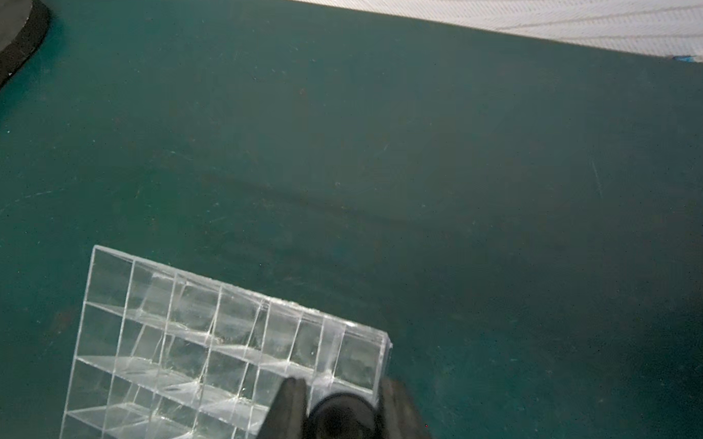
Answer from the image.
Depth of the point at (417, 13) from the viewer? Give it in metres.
0.29 metres
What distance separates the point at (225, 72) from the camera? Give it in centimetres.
29 centimetres
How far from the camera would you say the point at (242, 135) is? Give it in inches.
10 inches
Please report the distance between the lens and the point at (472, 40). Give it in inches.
11 inches
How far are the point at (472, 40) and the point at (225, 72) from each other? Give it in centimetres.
21 centimetres
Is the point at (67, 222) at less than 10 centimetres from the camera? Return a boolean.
False
